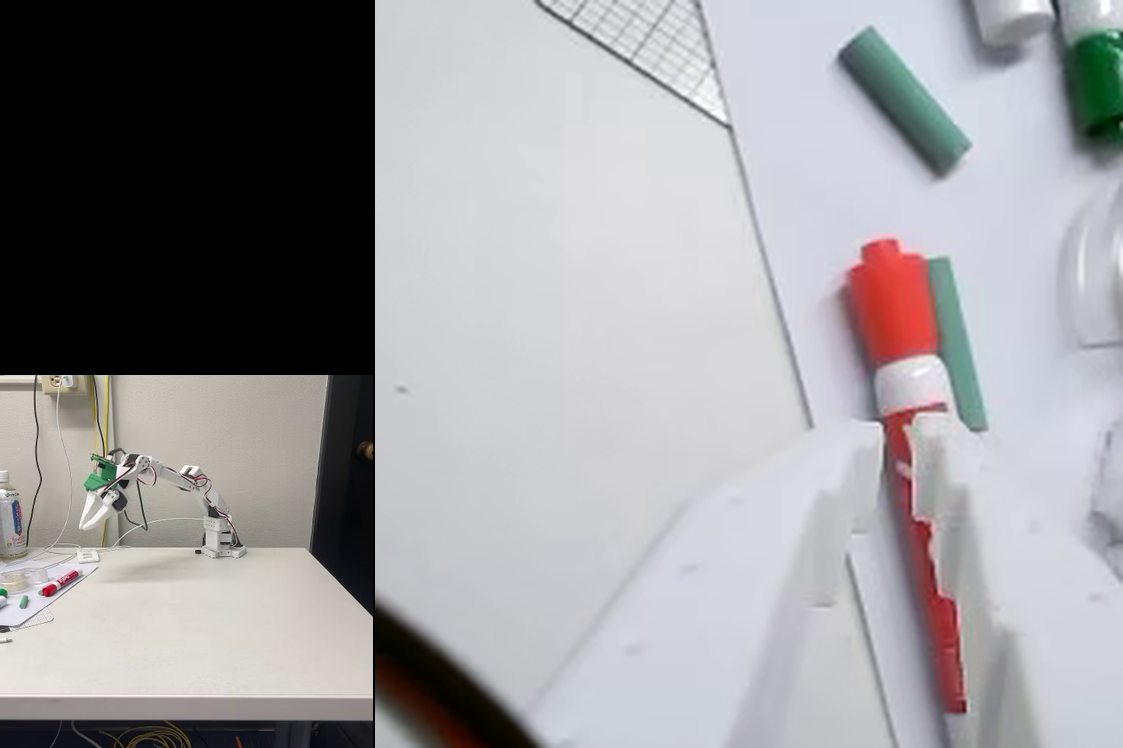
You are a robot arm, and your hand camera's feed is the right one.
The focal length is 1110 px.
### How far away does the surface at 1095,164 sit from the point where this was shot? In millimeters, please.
282 mm

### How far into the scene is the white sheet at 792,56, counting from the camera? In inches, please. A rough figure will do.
10 in

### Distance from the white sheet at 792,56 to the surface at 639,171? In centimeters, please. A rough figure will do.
5 cm

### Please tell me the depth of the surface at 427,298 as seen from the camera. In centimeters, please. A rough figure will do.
24 cm

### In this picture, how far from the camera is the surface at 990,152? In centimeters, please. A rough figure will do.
28 cm

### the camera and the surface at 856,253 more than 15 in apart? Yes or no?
No

